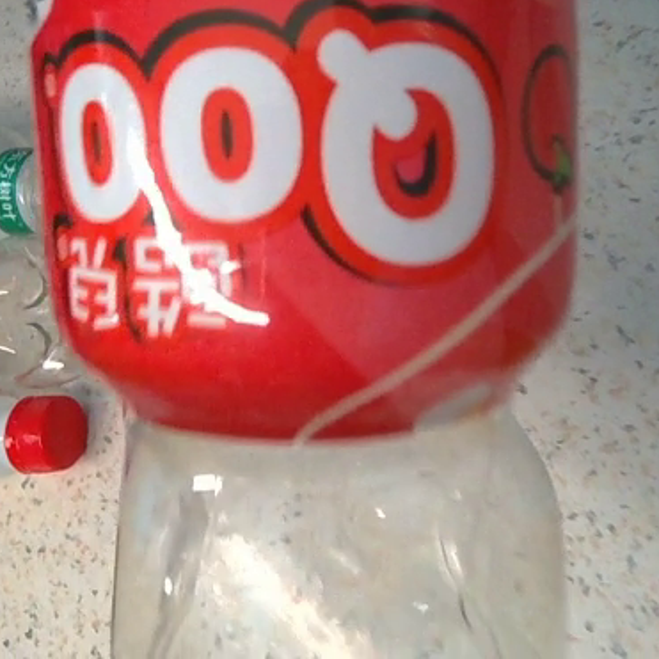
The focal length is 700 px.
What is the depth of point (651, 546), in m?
0.191
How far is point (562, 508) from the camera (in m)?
0.204
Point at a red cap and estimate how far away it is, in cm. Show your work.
Position in the image: (48, 427)
Endpoints: (6, 435), (87, 435)
Size in pixels = 87 - 6 = 81 px
Actual size ≈ 3.1 cm
Depth = focal length * actual size / size in pixels = 700 * 3.1 / 81 = 26.8 cm
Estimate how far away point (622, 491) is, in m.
0.198
